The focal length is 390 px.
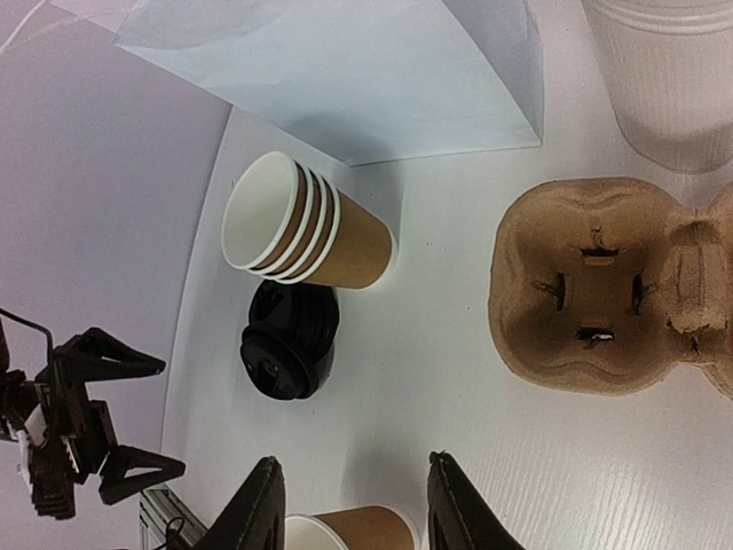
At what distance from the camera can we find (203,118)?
63.8cm

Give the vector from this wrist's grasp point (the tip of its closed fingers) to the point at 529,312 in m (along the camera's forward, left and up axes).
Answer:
(0.102, -0.091, 0.033)

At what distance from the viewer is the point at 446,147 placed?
1.046ft

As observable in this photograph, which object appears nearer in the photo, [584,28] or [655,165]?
[655,165]

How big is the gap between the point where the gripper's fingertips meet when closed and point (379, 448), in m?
0.235

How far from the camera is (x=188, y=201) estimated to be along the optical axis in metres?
0.628

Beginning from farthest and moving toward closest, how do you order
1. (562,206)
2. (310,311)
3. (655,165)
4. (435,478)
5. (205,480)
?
(205,480), (310,311), (655,165), (562,206), (435,478)

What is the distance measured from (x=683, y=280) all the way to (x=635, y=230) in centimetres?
4.2

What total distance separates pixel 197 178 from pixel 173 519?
0.573 metres

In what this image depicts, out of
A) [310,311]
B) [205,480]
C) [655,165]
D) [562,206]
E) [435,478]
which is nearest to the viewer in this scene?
[435,478]

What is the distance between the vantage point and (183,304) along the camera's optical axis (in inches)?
23.98

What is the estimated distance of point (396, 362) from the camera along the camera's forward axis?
0.318 meters

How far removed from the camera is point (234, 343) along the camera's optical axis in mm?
483

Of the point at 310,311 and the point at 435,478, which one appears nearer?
the point at 435,478

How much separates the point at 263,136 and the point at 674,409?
578 millimetres

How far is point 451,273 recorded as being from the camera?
30.4 centimetres

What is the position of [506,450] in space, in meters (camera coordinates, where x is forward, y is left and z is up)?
(0.242, -0.103, -0.121)

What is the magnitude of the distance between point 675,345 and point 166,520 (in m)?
0.679

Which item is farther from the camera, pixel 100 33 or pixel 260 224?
pixel 100 33

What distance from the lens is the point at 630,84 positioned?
161 millimetres

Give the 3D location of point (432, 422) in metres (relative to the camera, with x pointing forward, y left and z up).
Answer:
(0.285, -0.057, -0.112)

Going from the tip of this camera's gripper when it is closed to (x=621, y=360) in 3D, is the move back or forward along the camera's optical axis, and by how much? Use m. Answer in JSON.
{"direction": "forward", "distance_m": 0.061}

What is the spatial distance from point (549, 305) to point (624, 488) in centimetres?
13.2

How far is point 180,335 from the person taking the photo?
1.953 ft

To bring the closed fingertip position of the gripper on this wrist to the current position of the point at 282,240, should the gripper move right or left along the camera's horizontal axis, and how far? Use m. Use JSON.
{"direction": "left", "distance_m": 0.047}

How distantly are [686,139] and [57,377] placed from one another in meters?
0.437

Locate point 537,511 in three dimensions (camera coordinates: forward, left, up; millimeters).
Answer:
(214, -121, -159)
